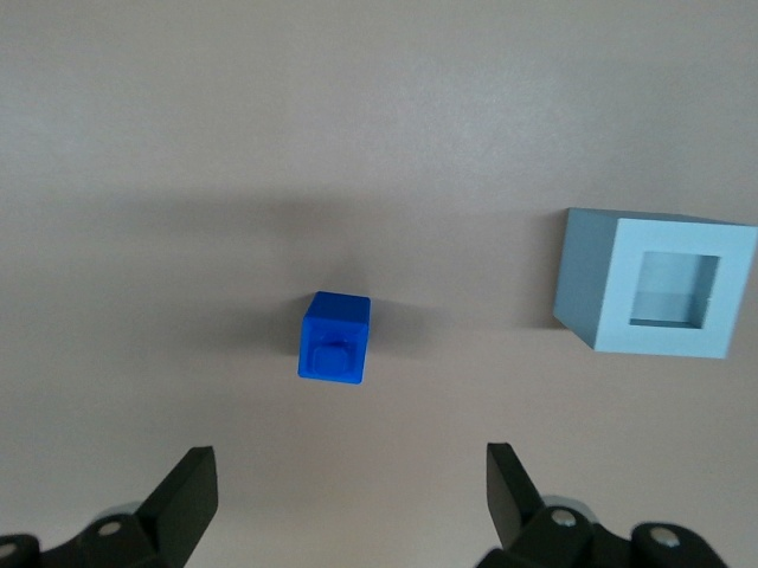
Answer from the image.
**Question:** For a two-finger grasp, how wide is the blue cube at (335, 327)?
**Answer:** 4.7 centimetres.

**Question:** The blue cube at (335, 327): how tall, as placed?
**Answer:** 8.1 centimetres.

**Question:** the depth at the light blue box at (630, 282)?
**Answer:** 29.7 centimetres.

